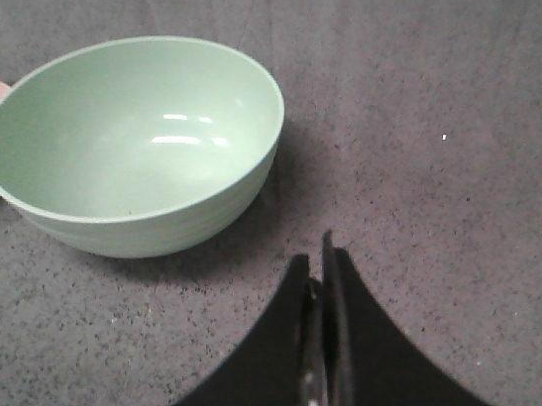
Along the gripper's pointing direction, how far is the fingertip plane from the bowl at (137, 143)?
around 29.9 centimeters

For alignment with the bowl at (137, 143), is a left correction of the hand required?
yes

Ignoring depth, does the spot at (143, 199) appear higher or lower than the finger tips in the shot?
higher

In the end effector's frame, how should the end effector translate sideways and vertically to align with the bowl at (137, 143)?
left by 15.4 centimeters / down by 6.5 centimeters

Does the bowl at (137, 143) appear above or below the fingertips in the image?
above

